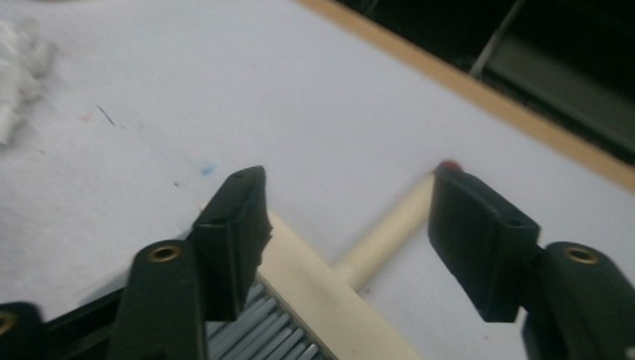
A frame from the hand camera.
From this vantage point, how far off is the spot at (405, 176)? Its depth is about 0.27 metres.
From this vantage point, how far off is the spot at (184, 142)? Its depth is about 0.24 metres.
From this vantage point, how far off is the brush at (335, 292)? Its depth is about 0.19 metres.
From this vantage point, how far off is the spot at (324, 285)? Its depth is about 0.19 metres.
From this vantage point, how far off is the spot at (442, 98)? Its depth is about 0.36 metres.
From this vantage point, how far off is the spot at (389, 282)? Its depth is about 0.21 metres.
